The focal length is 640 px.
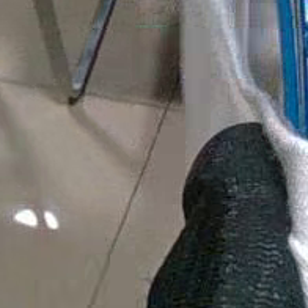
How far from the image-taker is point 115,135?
3.446 ft

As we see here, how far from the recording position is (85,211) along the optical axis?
97.6 centimetres

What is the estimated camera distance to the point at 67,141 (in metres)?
1.046

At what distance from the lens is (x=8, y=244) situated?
3.134 feet

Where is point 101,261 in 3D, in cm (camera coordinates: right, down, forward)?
(-7.2, 15.1, 93.1)

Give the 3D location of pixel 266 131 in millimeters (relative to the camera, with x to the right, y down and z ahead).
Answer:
(14, -3, 77)

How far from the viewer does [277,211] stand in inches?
2.68

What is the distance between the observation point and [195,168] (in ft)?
0.256

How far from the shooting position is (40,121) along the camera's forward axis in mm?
1070

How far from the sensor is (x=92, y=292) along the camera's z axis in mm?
909

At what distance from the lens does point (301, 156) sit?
0.069 metres

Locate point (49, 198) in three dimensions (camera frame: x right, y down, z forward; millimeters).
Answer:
(-154, 66, 991)

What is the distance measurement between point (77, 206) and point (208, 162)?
0.914 metres
